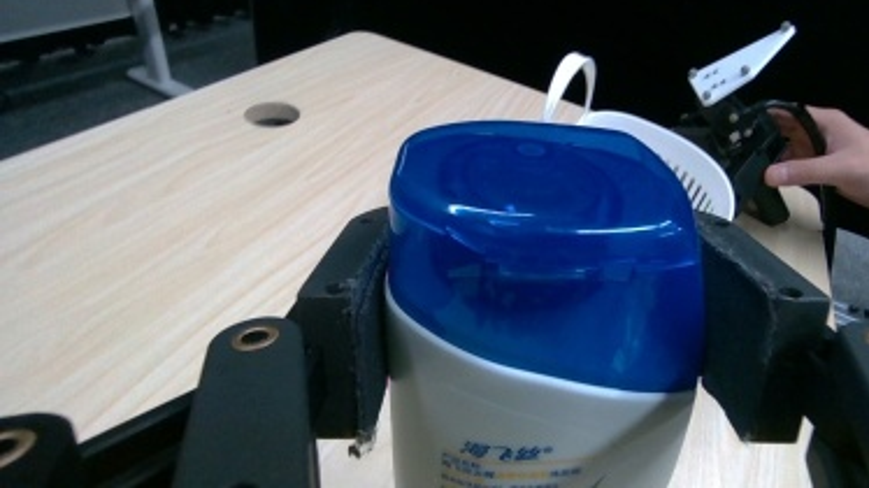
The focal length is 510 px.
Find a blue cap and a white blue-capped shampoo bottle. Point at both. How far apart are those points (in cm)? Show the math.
Blue cap: pixel (544, 259), depth ~ 7.0 cm
White blue-capped shampoo bottle: pixel (544, 298), depth ~ 7.1 cm
Offset in the image plane ~ 0.6 cm
Depth offset = 7.1 - 7.0 = 0.1 cm
Total distance = sqrt(offset in the image plane**2 + depth offset**2) = sqrt(0.6**2 + 0.1**2) = 0.6 cm
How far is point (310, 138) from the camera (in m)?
0.460
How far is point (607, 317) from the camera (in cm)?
7.2
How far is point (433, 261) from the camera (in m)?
0.074
